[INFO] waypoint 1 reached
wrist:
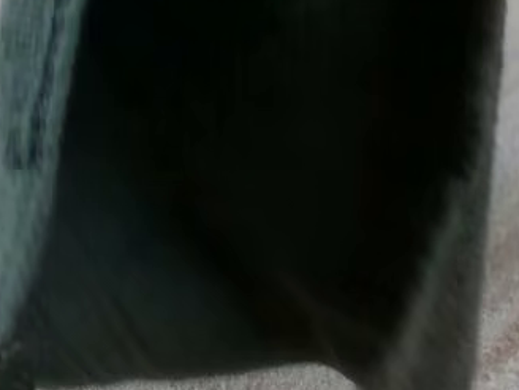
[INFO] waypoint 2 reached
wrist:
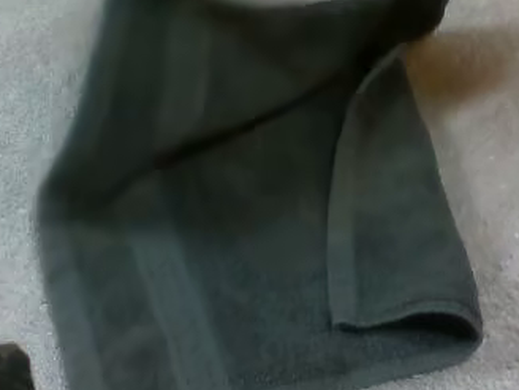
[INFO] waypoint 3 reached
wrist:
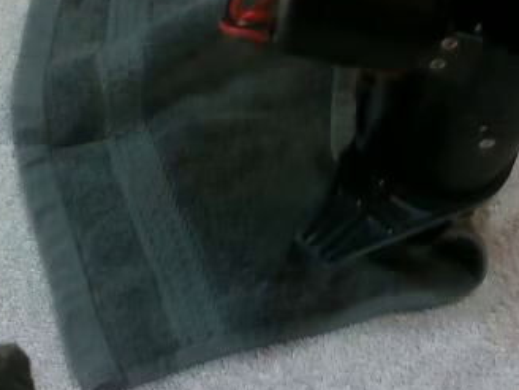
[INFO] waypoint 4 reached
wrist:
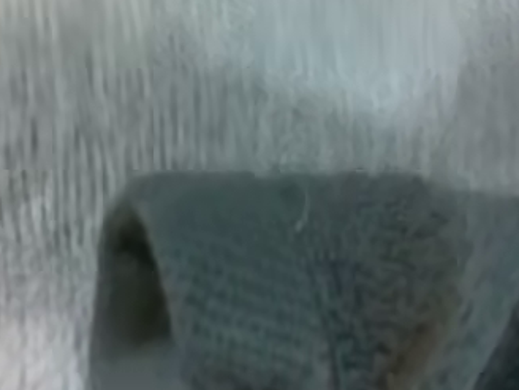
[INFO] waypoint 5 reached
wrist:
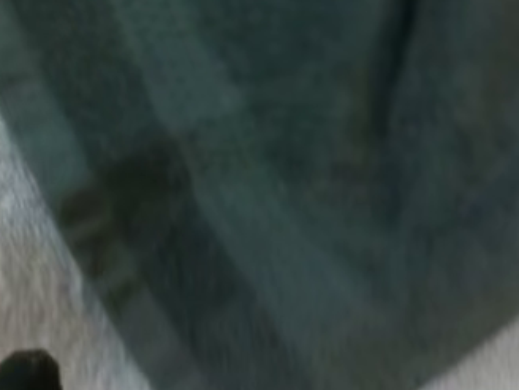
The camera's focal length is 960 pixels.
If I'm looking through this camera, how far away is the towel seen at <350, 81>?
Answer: 327 millimetres.
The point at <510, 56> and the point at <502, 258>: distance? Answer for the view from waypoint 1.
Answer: 178 millimetres.
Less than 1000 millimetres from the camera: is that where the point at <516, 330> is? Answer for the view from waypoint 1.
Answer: Yes.
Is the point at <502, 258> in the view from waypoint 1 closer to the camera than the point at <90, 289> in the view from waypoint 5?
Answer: No.
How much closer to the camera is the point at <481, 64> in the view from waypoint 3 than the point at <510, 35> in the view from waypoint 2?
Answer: 303 millimetres.
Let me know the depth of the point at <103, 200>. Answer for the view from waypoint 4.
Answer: 154 millimetres.
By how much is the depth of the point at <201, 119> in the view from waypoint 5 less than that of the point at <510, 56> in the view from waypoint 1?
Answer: 319 millimetres.
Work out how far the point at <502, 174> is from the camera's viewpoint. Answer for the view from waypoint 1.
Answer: 563 millimetres.
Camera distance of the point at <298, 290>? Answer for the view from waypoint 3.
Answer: 450 millimetres.
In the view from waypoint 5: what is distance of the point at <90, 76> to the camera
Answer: 313 millimetres.
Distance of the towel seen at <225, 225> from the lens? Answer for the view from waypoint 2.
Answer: 499 millimetres.
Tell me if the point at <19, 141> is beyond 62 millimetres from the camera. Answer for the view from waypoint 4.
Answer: Yes.
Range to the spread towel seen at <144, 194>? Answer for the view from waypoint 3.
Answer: 478 millimetres.
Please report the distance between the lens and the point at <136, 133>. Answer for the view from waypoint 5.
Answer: 316 millimetres.
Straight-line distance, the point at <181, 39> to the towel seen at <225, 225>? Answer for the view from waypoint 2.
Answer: 145 millimetres.
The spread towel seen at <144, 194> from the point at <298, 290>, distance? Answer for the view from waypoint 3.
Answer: 92 millimetres.
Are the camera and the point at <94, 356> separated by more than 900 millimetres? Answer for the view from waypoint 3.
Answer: No.
